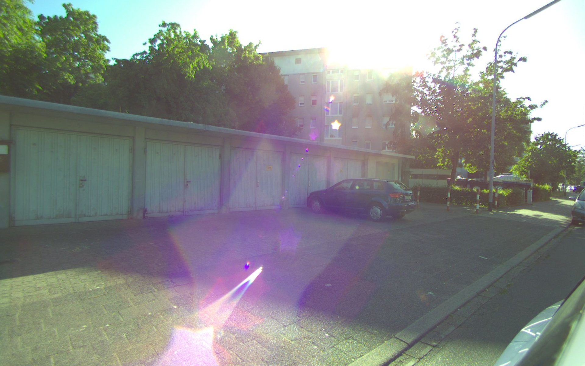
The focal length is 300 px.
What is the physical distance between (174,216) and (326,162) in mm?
7448

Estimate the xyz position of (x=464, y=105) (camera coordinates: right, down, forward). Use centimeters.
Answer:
(1064, -433, 1833)

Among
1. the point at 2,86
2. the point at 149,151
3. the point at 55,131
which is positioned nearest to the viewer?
the point at 55,131

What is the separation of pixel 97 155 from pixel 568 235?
533 inches

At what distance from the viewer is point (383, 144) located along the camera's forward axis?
114ft

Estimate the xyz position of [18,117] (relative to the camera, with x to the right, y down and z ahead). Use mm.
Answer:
(-6196, -1371, 6933)

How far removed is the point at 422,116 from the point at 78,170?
18.6 metres

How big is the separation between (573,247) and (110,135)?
1199cm

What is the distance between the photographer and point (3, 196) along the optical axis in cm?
675

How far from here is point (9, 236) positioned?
6.04m

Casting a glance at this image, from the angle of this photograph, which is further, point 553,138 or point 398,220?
point 553,138

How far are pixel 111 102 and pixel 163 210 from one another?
10435 mm

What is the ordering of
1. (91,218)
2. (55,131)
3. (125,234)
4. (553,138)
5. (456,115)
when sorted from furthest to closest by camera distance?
1. (553,138)
2. (456,115)
3. (91,218)
4. (55,131)
5. (125,234)

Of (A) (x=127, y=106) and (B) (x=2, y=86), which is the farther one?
(A) (x=127, y=106)

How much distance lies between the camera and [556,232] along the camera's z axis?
906 centimetres

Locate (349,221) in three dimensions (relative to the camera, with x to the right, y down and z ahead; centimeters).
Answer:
(193, 128, 968)

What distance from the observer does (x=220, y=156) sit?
1054cm

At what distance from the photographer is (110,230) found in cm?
714

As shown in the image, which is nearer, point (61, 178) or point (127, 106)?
point (61, 178)

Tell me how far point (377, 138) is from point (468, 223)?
26.1 meters

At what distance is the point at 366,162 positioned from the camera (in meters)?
16.1

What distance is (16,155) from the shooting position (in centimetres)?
702

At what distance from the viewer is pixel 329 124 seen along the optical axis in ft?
120
